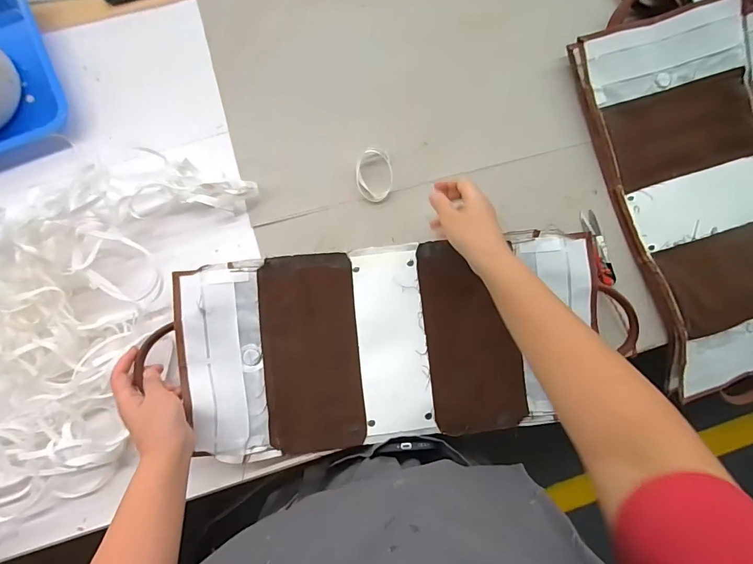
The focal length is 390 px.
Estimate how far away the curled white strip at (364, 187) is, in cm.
52.2
